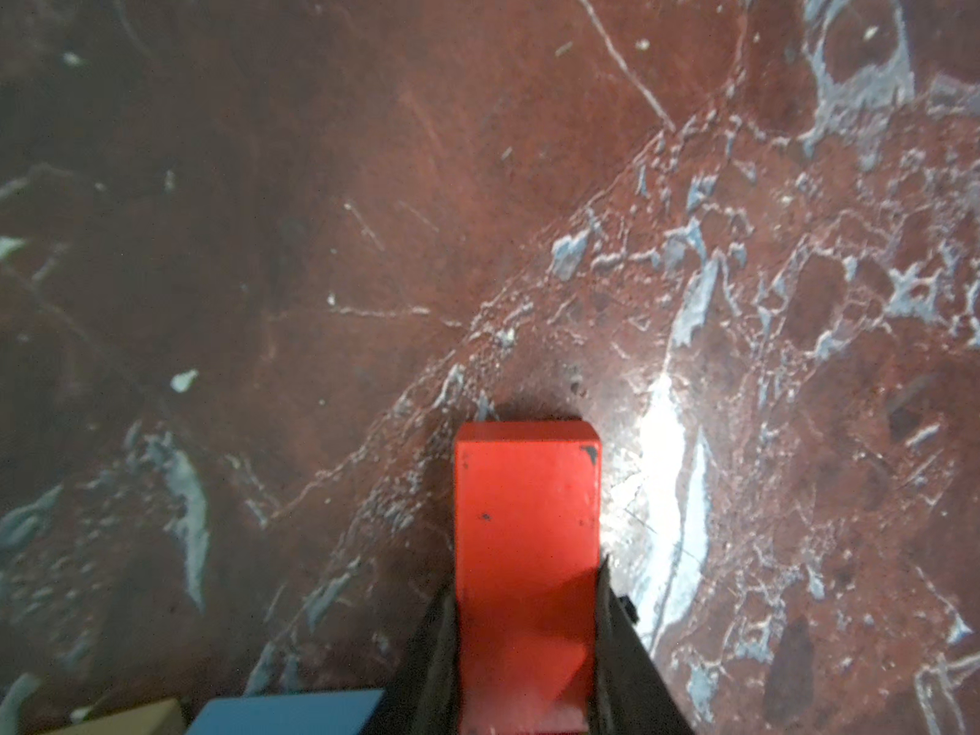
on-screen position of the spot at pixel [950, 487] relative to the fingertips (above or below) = above
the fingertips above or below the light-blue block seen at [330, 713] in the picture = above
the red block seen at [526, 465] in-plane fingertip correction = 0.0 inches right, 1.4 inches up
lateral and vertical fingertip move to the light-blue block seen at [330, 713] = 1.7 inches left, 0.7 inches down
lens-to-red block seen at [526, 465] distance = 3.2 inches
